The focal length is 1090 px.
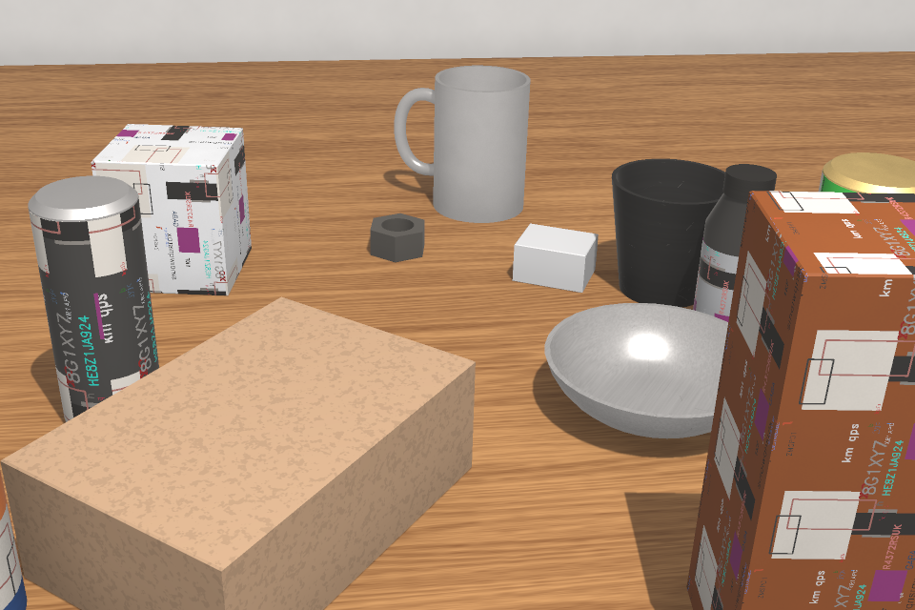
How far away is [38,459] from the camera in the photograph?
1.515ft

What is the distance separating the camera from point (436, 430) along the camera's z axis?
0.53 meters

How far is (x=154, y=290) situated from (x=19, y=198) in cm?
22.1

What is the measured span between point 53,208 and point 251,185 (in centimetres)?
39.7

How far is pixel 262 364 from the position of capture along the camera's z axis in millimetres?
535

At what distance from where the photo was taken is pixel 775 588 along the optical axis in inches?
15.88

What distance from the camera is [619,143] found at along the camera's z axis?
1.04 meters

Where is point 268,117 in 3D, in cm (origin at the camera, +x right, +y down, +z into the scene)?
(-18.8, -18.6, 108.2)

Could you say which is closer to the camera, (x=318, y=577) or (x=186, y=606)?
(x=186, y=606)

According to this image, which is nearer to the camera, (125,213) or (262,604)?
(262,604)

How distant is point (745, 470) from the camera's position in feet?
1.33

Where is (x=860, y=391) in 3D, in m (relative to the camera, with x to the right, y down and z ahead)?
(0.134, 0.029, 0.364)

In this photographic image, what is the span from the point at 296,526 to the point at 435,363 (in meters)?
0.13

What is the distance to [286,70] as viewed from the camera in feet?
4.05

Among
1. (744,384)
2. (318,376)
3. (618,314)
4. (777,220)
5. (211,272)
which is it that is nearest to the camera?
(777,220)

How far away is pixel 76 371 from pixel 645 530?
302 millimetres

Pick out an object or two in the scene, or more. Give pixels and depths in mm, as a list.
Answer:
- bowl (640, 367): 660 mm
- mug (474, 141): 830 mm

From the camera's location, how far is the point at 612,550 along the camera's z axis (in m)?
0.52
